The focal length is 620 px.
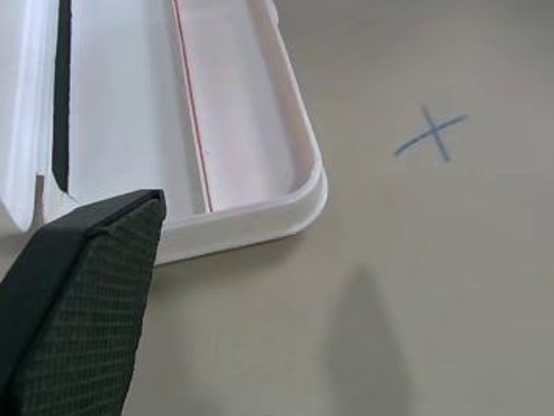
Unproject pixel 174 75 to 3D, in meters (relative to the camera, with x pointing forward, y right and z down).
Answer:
(0.240, -0.039, -0.051)

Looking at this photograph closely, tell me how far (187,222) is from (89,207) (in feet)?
0.26

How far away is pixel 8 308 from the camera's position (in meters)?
0.07

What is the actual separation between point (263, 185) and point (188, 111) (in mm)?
43

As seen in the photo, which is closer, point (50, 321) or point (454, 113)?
point (50, 321)

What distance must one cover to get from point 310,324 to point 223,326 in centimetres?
2.5

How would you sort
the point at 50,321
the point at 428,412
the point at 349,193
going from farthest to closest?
the point at 349,193 → the point at 428,412 → the point at 50,321

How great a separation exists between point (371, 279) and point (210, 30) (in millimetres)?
130

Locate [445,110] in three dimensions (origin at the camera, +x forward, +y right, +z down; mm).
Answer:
(225, 63, -37)

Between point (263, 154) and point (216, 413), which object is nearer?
point (216, 413)

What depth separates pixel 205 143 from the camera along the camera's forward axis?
221 mm

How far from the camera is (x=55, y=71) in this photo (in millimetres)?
226

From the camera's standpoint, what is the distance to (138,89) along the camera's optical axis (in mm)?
236

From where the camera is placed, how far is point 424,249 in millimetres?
190

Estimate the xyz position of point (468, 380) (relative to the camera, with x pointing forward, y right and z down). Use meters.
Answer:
(0.164, 0.051, 0.046)

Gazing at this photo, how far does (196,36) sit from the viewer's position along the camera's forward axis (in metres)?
0.25

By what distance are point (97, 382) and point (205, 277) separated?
0.11 m

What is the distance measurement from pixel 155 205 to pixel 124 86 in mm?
144

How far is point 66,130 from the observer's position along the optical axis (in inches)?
8.58

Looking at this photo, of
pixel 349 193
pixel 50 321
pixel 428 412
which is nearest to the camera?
pixel 50 321

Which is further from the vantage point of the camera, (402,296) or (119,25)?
(119,25)

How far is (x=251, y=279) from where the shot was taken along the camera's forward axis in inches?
7.35

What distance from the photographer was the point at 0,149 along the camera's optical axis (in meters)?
0.17
